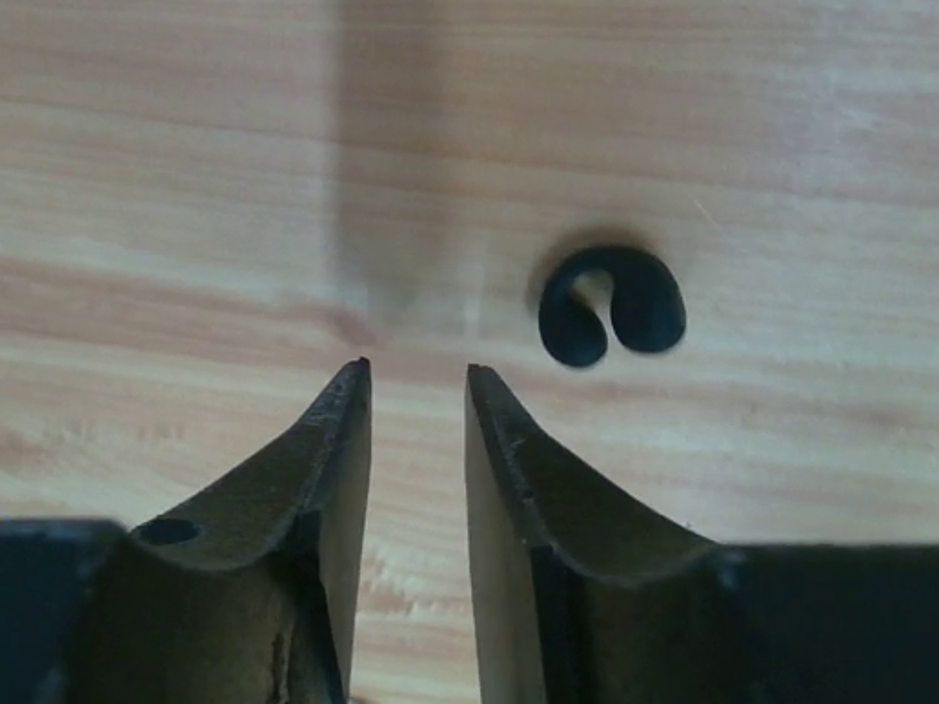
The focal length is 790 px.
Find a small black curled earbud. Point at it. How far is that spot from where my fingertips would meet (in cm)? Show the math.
Where the fingertips would meet: pixel (418, 382), depth ≈ 14.9 cm
Small black curled earbud: pixel (645, 301), depth ≈ 14.5 cm
Forward = object depth - fingertip depth = 14.5 - 14.9 = -0.4 cm
Right of the fingertips ≈ 4.2 cm
Down from the fingertips ≈ -1.5 cm
Straight-line distance = √(forward² + right² + down²) = √((-0.4)² + 4.2² + (-1.5)²) = 4.5 cm
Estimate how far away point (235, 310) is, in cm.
16.6
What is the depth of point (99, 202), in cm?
15.5
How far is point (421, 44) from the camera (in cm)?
12.9
